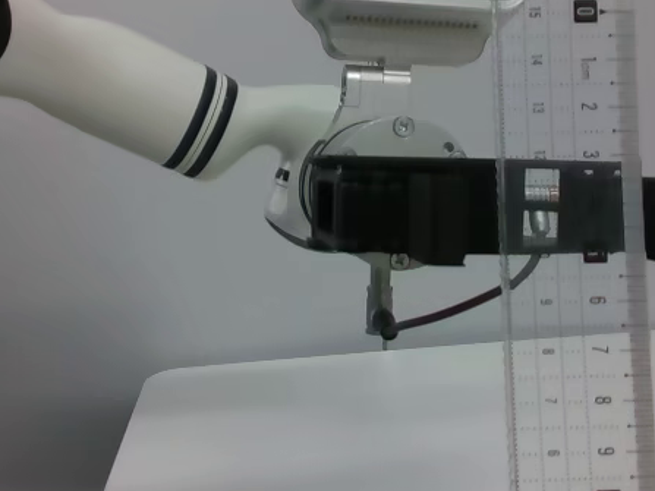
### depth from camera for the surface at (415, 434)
64.7 centimeters

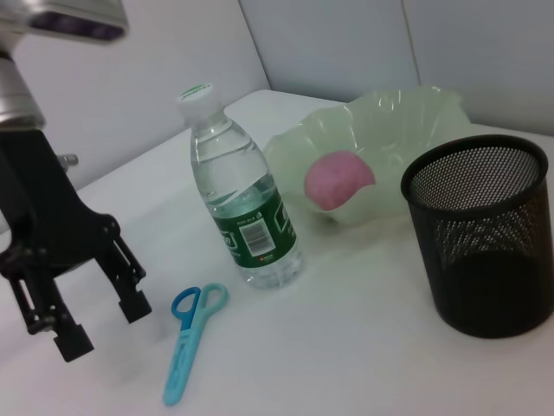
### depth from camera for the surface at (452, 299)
33.4 centimeters

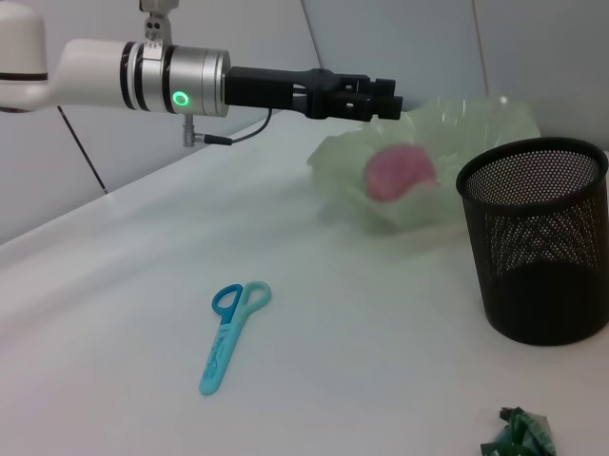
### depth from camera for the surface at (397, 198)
49.4 centimeters

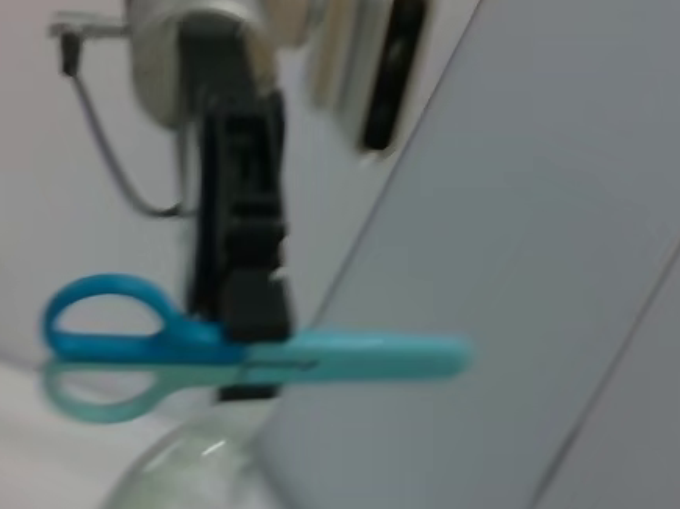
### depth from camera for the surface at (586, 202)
71.4 centimeters

